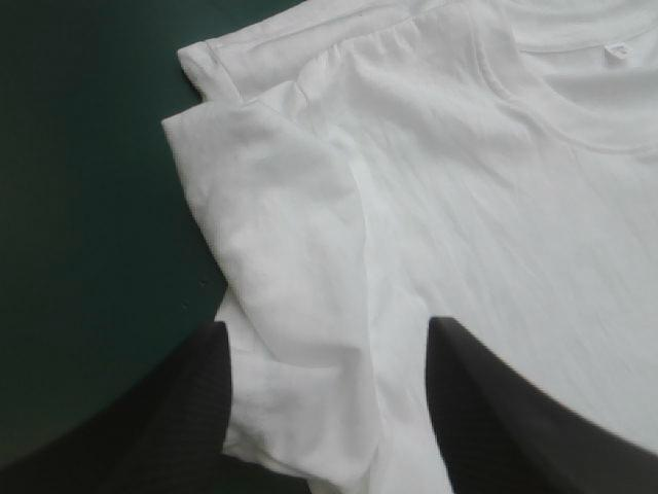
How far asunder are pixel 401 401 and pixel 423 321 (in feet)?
0.13

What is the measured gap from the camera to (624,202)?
0.895 feet

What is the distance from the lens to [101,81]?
0.920 ft

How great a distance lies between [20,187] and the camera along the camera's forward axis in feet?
0.84

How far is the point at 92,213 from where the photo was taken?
25.5 cm

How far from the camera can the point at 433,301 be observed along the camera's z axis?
251 mm

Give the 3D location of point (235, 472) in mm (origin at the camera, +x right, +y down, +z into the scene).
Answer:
(-38, 108, 221)

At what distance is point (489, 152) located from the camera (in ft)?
0.92

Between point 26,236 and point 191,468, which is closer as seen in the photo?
point 191,468

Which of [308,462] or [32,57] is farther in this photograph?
[32,57]

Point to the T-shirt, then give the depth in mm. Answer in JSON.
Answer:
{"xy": [308, 238], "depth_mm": 231}

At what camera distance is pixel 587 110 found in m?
0.29

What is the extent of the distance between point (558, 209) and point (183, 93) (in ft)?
0.69

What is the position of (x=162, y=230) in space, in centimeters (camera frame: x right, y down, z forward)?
(-8.1, 0.4, 25.4)

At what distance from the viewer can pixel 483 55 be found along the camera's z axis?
0.30m

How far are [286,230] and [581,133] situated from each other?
0.18m

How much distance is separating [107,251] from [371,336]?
135mm

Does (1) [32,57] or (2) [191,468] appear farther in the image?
(1) [32,57]
